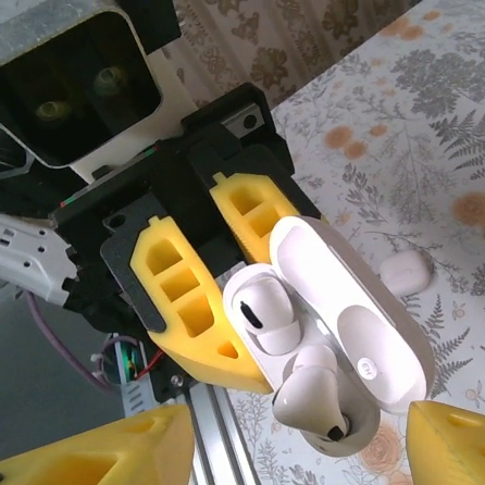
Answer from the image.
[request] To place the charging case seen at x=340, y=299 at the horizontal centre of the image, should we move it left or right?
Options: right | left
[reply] left
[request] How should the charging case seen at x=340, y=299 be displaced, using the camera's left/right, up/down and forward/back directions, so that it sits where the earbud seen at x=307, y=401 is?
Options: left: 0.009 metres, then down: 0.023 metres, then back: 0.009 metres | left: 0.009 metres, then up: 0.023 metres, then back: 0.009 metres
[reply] left: 0.009 metres, then down: 0.023 metres, then back: 0.009 metres
